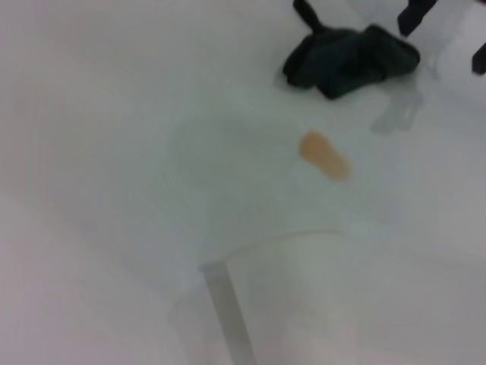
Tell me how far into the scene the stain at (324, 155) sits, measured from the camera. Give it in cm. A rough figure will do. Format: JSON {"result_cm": 37}
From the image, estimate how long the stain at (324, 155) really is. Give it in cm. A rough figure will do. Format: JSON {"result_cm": 5}
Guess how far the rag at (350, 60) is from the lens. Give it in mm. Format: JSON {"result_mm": 403}
